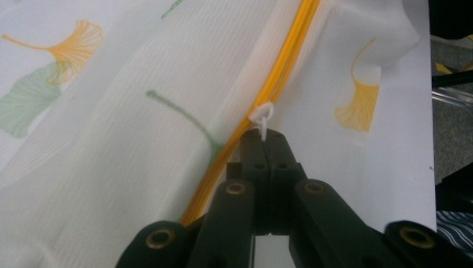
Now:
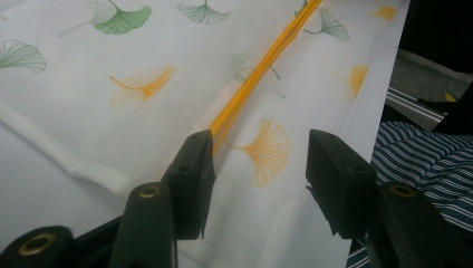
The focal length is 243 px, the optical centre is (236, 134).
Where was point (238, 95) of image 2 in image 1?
out of view
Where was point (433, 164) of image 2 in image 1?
out of view
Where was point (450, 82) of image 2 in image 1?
[439, 48]
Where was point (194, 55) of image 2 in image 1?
out of view
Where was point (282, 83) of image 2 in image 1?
out of view
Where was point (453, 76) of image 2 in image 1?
[442, 41]
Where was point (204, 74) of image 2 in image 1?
out of view
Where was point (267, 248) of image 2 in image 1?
out of view
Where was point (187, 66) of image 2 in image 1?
out of view
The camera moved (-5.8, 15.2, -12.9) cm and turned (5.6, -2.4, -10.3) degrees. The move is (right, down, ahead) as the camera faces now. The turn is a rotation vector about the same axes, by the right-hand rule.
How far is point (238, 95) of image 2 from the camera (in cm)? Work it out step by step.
In image 1: out of view, so can't triangulate
Depth by eye ~ 20.3 cm
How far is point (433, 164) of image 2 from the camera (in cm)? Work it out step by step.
In image 1: out of view, so can't triangulate
Depth by eye ~ 27.3 cm
